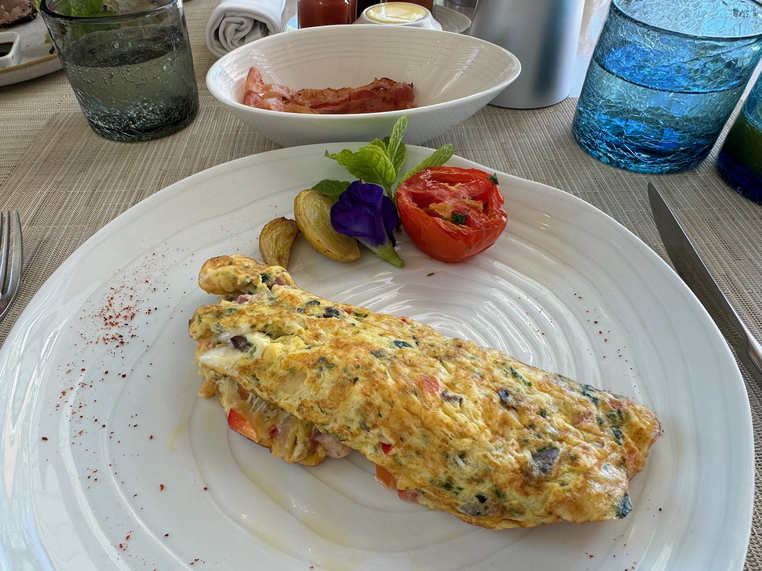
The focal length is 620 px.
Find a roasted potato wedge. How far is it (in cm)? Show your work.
Position in the image: (322, 228)
Edges: (297, 194), (348, 261)
Size in pixels = √((348 − 297)² + (261 − 194)²) = 84 px
Real size ≈ 3.9 cm
Depth = focal length × real size ÷ size in pixels = 620 × 3.9 ÷ 84 = 28.8 cm
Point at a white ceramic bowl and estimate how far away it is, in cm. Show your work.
Position in the image: (357, 64)
Edges: (207, 85), (517, 73)
Size in pixels = √((517 − 207)² + (85 − 73)²) = 310 px
Real size ≈ 18.4 cm
Depth = focal length × real size ÷ size in pixels = 620 × 18.4 ÷ 310 = 36.8 cm
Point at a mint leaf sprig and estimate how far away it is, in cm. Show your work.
Position in the image: (380, 164)
Edges: (313, 187), (452, 145)
Size in pixels = √((452 − 313)² + (187 − 145)²) = 145 px
Real size ≈ 6.9 cm
Depth = focal length × real size ÷ size in pixels = 620 × 6.9 ÷ 145 = 29.5 cm
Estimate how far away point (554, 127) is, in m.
0.393
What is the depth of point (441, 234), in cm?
27.1
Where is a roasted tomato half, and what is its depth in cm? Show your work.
Position in the image: (452, 211)
Edges: (397, 202), (507, 221)
Size in pixels = √((507 − 397)² + (221 − 202)²) = 112 px
Real size ≈ 5.0 cm
Depth = focal length × real size ÷ size in pixels = 620 × 5.0 ÷ 112 = 27.7 cm
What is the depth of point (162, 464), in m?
0.214
